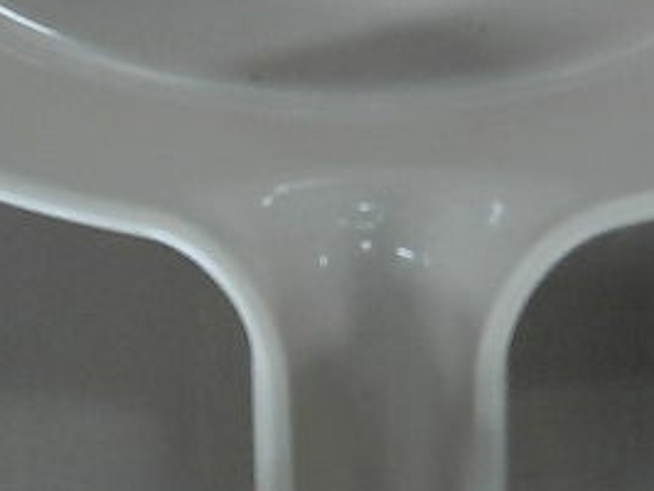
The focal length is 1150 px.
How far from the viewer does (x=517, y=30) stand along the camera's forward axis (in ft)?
0.645

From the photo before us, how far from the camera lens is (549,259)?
0.462 feet

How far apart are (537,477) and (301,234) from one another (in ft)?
0.298

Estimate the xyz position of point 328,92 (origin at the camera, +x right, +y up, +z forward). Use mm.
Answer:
(0, 26, 198)

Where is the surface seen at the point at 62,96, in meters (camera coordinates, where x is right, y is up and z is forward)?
(-0.041, 0.023, 0.180)

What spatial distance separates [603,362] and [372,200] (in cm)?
8.0

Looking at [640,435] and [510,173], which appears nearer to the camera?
[510,173]

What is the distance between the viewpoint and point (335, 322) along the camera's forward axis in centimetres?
15.4

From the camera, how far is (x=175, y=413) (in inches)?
8.41

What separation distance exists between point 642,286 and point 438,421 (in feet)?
0.267

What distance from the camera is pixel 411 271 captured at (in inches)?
6.08

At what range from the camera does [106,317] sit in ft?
0.688

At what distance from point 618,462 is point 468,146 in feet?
0.270

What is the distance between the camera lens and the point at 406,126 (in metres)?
0.186

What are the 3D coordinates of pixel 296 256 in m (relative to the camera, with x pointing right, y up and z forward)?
(-0.004, -0.002, 0.155)

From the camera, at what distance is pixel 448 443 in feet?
0.483

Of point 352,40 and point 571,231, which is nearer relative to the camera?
point 571,231

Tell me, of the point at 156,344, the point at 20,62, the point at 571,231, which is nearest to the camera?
the point at 571,231

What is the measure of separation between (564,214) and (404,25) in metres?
0.066

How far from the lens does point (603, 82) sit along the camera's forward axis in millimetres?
189

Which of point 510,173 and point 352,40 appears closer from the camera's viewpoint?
point 510,173

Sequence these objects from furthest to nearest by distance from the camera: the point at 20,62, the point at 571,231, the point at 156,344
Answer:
the point at 156,344
the point at 20,62
the point at 571,231

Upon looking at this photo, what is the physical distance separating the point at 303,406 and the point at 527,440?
83 millimetres
